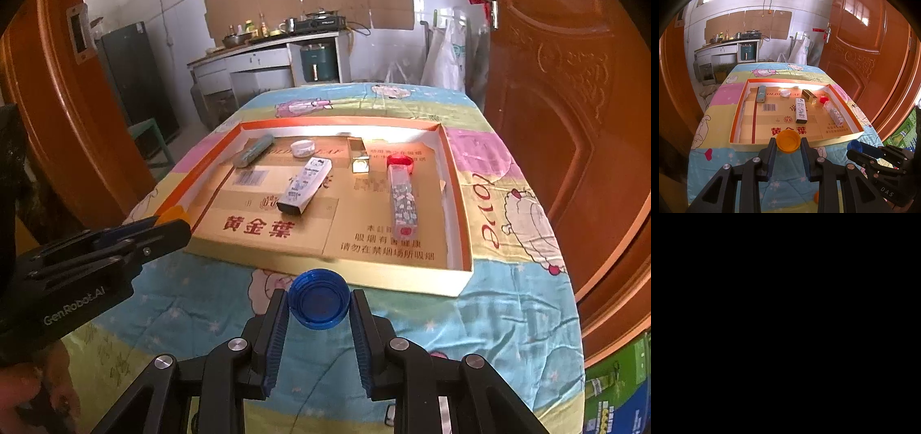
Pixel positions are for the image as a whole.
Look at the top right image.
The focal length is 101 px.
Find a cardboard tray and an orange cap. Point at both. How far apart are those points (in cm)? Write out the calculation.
Cardboard tray: pixel (844, 138), depth ≈ 19.3 cm
Orange cap: pixel (788, 143), depth ≈ 11.7 cm
Gap across the image ≈ 12.3 cm
Depth gap = 19.3 − 11.7 = 7.6 cm
Distance = √(gap across the image² + depth gap²) = √(12.3² + 7.6²) = 14.5 cm
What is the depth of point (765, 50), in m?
1.631
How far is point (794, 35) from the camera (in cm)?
156.3
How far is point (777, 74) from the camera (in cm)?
42.3
